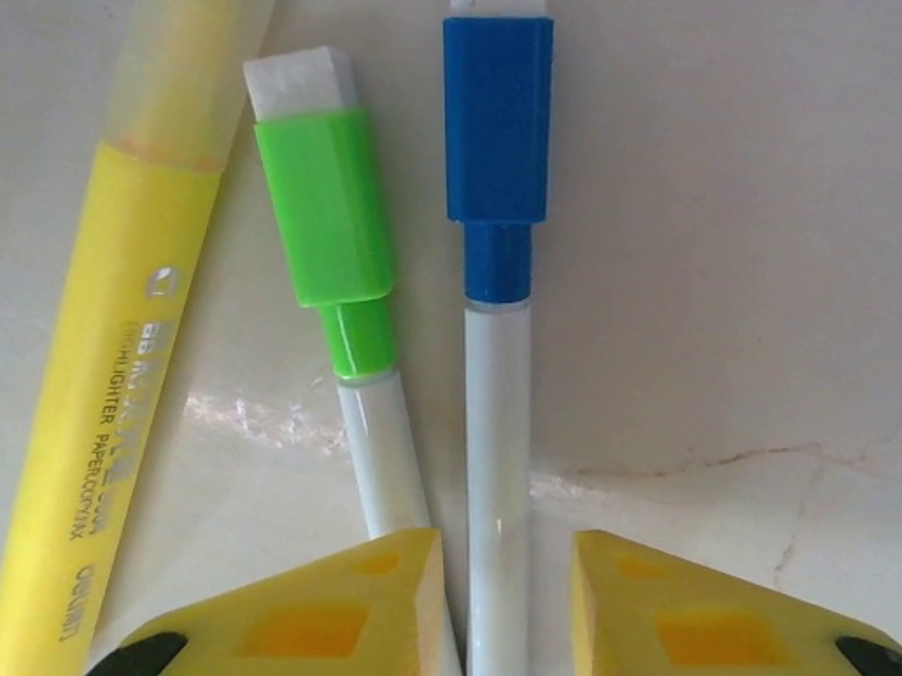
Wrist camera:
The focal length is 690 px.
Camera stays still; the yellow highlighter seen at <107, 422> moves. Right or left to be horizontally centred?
right
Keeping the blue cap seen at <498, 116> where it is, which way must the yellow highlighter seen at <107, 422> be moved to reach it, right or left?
right
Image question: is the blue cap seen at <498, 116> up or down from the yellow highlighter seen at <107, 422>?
up
